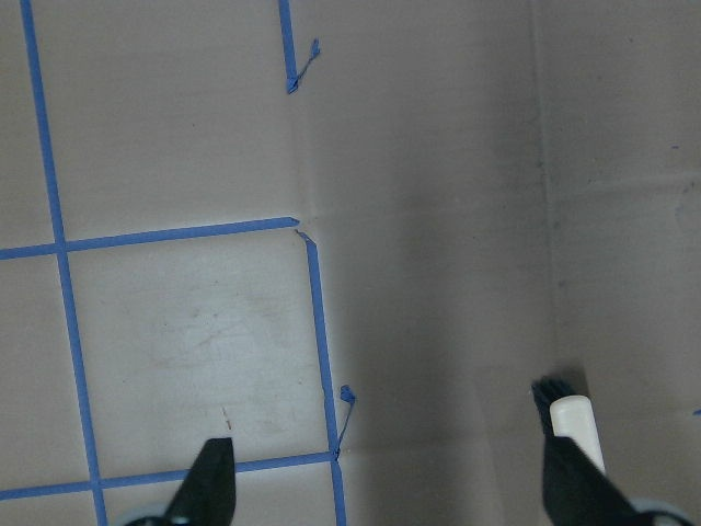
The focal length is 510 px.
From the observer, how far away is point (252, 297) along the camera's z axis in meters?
0.491

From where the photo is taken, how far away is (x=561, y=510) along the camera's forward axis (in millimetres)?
125

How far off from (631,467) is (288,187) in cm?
44.4

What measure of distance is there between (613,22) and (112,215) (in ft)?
1.658

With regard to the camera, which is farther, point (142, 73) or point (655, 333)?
point (655, 333)

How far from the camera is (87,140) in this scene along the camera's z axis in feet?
1.547

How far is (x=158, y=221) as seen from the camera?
48.2cm

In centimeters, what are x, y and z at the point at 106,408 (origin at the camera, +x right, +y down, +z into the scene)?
(-24.4, 14.1, 49.4)

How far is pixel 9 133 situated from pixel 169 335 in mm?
236

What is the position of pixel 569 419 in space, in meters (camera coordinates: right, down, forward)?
(0.185, 0.139, 0.453)

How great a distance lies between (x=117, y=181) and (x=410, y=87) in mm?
286

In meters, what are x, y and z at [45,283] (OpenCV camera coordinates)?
(-0.296, 0.019, 0.482)

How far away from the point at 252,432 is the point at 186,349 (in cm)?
10.3

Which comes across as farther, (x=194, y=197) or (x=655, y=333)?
(x=655, y=333)

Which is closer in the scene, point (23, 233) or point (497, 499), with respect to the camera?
point (23, 233)

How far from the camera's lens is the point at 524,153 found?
49.0 centimetres

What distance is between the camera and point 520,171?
1.614 ft

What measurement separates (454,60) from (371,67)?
77mm

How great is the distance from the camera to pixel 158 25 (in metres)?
0.461

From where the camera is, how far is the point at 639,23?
18.97 inches

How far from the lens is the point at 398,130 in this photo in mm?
483
